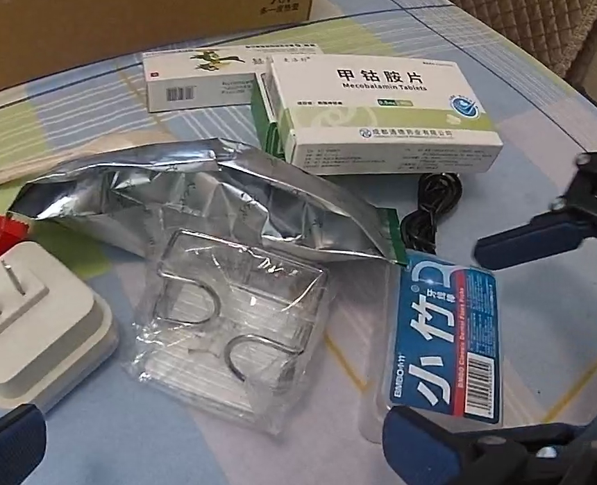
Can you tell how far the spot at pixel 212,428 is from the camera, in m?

That's 0.196 metres.

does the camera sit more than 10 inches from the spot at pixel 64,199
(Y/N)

N.

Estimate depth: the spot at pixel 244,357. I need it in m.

Approximately 0.218 metres.

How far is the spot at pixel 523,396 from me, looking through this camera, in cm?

The spot at pixel 523,396 sits about 22.9 centimetres away.

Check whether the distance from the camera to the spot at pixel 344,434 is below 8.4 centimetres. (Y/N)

N.

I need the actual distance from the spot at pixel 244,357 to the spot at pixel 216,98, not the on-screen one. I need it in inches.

I get 7.3 inches.

